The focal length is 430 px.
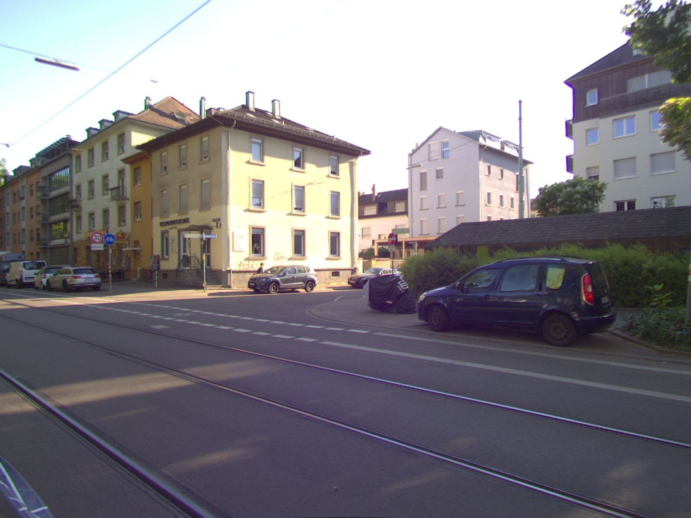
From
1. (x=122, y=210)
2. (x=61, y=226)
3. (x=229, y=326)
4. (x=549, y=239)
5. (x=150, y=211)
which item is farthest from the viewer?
(x=61, y=226)

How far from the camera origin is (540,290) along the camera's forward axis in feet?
27.0

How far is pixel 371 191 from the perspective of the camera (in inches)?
2491

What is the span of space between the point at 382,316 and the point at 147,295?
15.8 m

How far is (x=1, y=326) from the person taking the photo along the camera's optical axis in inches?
436

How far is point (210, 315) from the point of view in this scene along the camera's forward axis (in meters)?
13.3

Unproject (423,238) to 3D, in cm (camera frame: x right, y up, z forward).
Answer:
(780, 197, 4290)

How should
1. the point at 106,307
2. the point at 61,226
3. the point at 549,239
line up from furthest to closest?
the point at 61,226 > the point at 106,307 > the point at 549,239

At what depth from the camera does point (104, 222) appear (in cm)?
4053

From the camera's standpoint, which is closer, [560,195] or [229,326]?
[229,326]

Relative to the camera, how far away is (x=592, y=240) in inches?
534

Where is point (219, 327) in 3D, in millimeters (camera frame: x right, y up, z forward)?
(-3054, -1627, 10464)

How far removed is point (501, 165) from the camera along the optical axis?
50.3m

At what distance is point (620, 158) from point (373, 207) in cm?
3093

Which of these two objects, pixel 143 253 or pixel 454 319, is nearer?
pixel 454 319

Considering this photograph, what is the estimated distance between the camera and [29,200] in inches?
2227

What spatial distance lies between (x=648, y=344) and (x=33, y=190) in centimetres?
6660

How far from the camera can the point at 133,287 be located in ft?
97.6

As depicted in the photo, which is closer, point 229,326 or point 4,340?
point 4,340

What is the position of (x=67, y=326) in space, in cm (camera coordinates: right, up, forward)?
(-709, -166, 1101)

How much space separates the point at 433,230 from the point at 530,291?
140 ft

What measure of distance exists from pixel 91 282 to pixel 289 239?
12.2m

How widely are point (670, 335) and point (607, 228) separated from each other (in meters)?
6.81
